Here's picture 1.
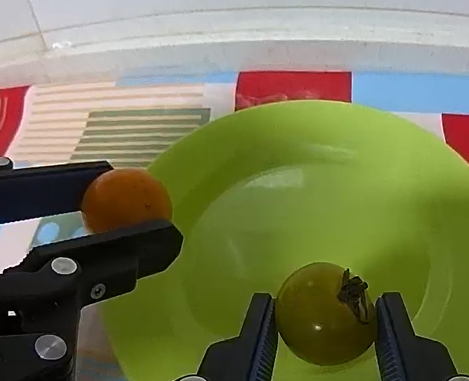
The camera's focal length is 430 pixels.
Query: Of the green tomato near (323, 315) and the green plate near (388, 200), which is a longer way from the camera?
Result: The green plate.
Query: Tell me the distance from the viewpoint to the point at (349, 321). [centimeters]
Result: 10.2cm.
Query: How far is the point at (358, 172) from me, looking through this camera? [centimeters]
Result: 25.1cm.
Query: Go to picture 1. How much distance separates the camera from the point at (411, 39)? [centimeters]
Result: 27.9cm.
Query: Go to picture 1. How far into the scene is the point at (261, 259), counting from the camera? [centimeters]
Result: 22.9cm.
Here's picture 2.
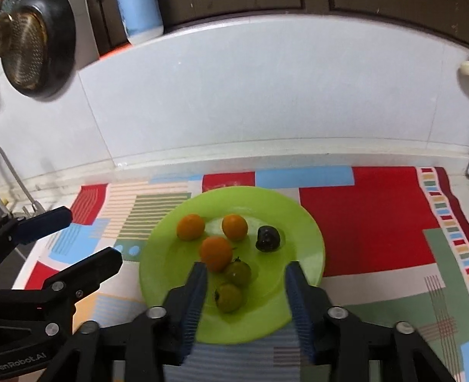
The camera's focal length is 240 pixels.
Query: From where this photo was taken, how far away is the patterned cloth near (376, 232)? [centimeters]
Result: 26.1cm.
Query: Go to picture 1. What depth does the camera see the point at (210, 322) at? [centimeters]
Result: 21.1cm.
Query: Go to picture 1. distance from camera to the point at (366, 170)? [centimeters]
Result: 24.9cm.
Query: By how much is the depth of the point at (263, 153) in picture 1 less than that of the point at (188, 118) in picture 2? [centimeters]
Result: 8.0cm.
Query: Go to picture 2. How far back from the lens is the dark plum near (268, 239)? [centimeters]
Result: 25.6cm.
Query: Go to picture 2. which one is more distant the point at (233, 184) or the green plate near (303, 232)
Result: The point at (233, 184).
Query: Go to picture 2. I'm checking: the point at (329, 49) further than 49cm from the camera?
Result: No.
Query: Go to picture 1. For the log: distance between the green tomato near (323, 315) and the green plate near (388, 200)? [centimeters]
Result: 14.9cm.
